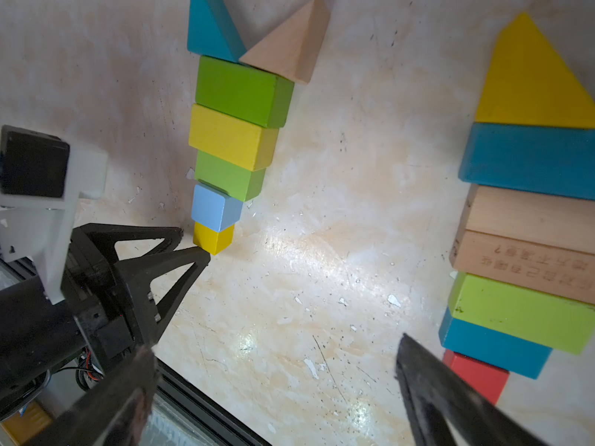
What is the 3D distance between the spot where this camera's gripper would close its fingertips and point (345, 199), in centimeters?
11.9

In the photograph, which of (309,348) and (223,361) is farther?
(223,361)

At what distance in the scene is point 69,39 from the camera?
9.25 inches

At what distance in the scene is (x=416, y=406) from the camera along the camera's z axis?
0.302 ft

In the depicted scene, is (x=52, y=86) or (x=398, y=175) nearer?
(x=398, y=175)

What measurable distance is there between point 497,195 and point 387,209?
0.06 metres

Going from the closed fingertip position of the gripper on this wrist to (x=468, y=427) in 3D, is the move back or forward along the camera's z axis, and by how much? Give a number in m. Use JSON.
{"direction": "back", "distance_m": 0.027}

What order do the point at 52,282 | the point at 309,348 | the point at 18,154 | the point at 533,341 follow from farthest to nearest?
the point at 309,348 → the point at 533,341 → the point at 52,282 → the point at 18,154

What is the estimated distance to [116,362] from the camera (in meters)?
0.16

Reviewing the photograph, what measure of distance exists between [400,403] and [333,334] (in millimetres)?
73

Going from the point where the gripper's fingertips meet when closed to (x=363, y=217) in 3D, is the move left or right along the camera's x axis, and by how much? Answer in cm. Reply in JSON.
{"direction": "right", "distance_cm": 5.5}

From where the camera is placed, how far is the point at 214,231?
20.4cm

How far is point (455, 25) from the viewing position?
14.0cm

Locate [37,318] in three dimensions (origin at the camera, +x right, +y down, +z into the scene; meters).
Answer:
(-0.158, 0.054, 0.141)

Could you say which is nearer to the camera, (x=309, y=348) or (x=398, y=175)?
(x=398, y=175)

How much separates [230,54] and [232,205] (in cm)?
9.9

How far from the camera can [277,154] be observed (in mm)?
195

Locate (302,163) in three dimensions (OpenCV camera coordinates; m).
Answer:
(0.003, -0.043, 0.190)

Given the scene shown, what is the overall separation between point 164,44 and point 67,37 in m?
0.14

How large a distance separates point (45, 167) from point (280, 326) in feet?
0.67

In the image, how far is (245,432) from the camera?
0.31m

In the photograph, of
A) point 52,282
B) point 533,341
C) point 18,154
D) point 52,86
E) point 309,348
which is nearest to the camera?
point 18,154

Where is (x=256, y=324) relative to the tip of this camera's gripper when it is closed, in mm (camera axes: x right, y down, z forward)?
(-35, 47, 156)

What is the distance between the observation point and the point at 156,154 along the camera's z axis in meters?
0.24

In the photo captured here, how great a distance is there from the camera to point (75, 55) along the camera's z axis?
238 mm

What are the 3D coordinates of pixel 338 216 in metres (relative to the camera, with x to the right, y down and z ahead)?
(0.030, -0.005, 0.192)

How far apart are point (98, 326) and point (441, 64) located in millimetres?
248
